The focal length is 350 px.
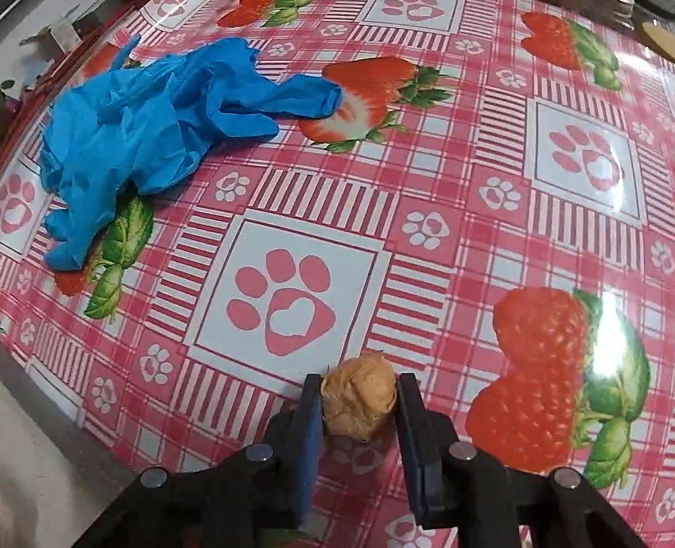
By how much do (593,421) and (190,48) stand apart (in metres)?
0.368

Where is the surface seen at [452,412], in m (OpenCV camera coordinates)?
(0.042, 0.051, 0.118)

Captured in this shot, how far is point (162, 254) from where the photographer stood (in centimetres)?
16.3

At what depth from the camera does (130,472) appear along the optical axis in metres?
0.126

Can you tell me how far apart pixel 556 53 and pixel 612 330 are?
0.200 m

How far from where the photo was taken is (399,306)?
0.136 meters

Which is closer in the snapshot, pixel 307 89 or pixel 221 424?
pixel 221 424

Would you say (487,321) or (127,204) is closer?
(487,321)

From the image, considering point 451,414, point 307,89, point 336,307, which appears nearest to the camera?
point 451,414

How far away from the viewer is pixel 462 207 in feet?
0.481

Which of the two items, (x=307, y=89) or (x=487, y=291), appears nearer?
(x=487, y=291)

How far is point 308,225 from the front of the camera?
0.508 feet

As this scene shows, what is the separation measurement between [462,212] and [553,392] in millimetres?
85

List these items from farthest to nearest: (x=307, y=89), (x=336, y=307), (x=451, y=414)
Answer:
(x=307, y=89)
(x=336, y=307)
(x=451, y=414)

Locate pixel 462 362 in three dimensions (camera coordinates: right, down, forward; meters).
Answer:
(0.047, 0.033, 0.124)

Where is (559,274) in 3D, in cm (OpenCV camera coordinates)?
(9.5, -0.1, 12.9)

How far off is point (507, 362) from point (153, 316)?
6.19 inches

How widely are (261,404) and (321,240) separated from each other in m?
0.073

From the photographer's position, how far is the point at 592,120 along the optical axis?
0.155 meters

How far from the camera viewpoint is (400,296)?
0.137 m

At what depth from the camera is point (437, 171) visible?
0.510 feet

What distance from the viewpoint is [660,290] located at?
0.382ft

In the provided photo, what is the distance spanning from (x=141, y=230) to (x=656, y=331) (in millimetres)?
266
